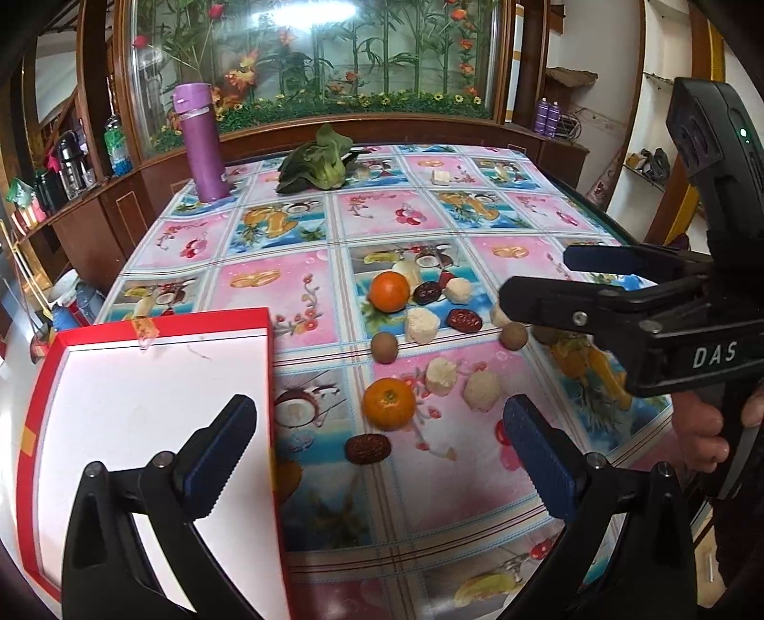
[INFO] width (the orange at (388, 399)): 32 mm
[INFO] the dark wrinkled date at (367, 449) camera depth: 156 mm
[INFO] the purple bottle at (192, 99) / the dark wrinkled date at (367, 449) distance: 508 mm
[INFO] closer one (the purple bottle at (192, 99), the orange at (388, 399)): The orange
